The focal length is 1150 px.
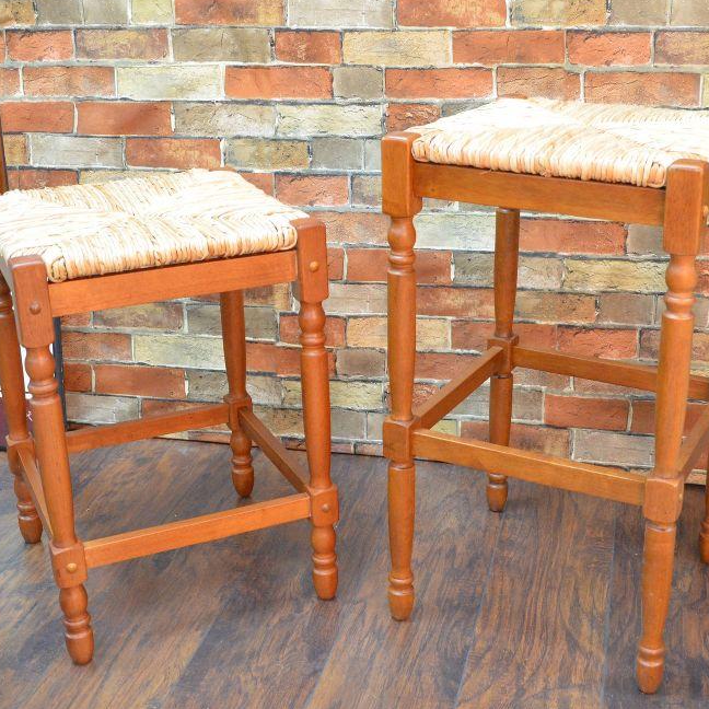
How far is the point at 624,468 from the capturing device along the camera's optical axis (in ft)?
7.45

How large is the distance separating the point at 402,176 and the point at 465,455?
1.41 ft

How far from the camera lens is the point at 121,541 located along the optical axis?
5.74ft

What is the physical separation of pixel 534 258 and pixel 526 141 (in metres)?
0.62

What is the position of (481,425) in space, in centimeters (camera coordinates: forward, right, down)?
(235, 26, 14)

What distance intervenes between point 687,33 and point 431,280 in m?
0.66

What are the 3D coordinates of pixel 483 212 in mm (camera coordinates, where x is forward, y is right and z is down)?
(2193, 246, -271)

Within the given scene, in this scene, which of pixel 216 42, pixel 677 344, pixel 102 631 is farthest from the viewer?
pixel 216 42

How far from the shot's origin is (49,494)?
1712 millimetres

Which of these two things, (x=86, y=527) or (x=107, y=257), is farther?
(x=86, y=527)

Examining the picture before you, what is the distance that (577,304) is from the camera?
219 centimetres

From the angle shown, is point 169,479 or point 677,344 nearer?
point 677,344

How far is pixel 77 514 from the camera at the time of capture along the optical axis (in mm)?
2223

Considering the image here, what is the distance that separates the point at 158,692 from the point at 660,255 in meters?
1.17

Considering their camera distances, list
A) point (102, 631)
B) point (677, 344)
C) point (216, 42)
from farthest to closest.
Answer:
point (216, 42), point (102, 631), point (677, 344)

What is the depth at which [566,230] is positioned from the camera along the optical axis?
2.16 metres

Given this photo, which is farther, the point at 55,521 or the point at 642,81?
the point at 642,81

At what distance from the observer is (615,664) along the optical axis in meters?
1.74

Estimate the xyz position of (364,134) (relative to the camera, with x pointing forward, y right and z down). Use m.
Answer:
(2.19, 0.02, -0.42)

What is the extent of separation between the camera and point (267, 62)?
2.20 metres

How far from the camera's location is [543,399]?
7.51ft

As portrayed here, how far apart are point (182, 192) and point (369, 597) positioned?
74 centimetres

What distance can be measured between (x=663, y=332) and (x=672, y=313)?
31 millimetres
